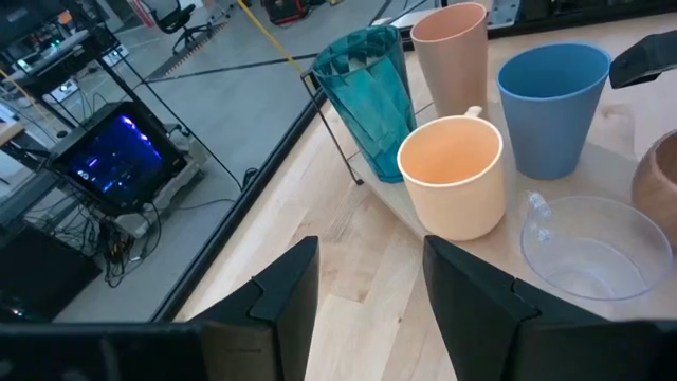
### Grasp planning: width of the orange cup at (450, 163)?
About 75 millimetres across.

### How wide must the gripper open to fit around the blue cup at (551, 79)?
Just about 75 millimetres.

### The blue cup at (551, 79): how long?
close to 119 millimetres

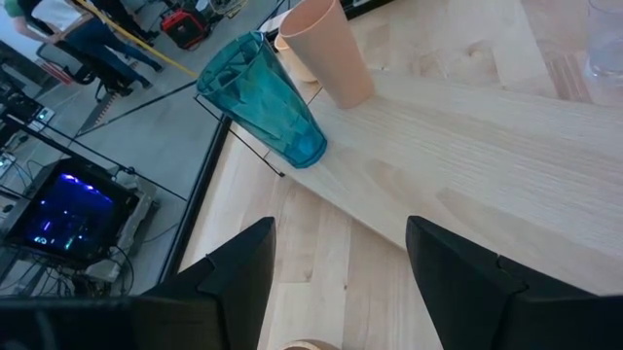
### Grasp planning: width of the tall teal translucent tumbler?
About 74 millimetres across.

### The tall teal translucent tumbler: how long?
close to 157 millimetres

